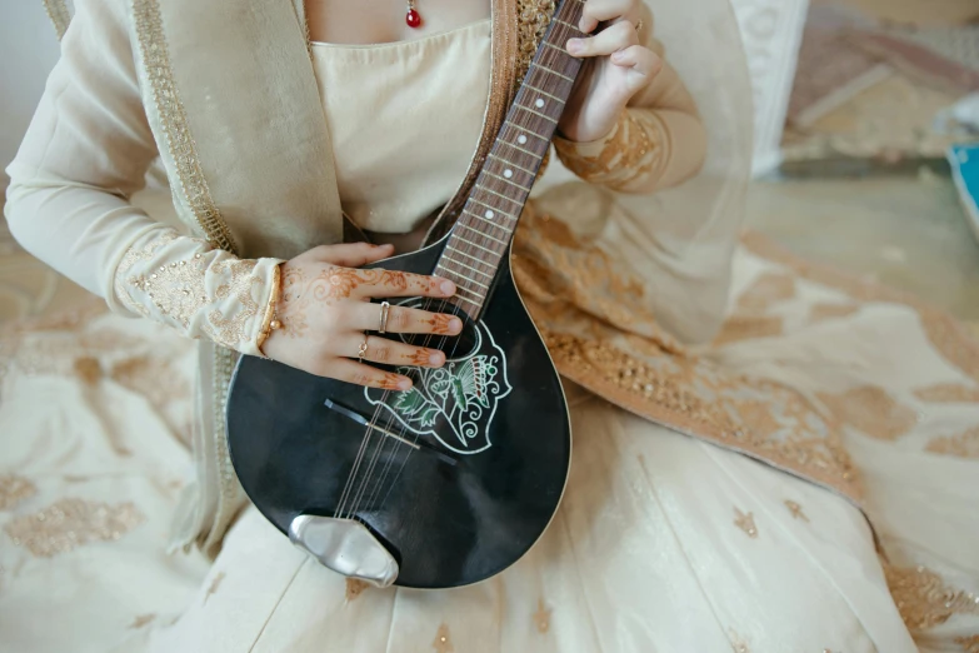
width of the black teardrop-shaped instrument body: 25.5 cm
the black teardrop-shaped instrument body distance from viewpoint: 76.6 cm
